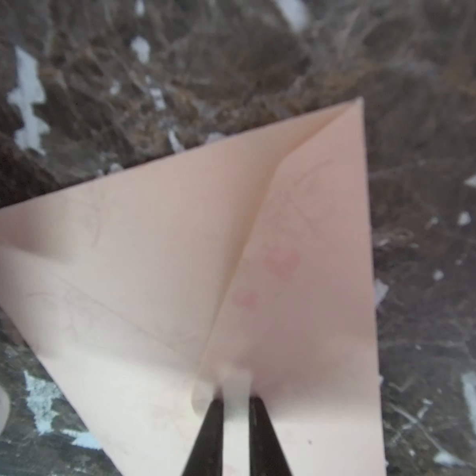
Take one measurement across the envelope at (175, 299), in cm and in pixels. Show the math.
Real size ≈ 11.5 cm
Endpoints: (3, 310), (372, 287)
Apparent size = sqrt((372 - 3)^2 + (310 - 287)^2) = 370 px
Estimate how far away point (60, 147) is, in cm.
6.5
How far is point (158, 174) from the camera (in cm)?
6.4
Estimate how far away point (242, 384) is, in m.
0.09
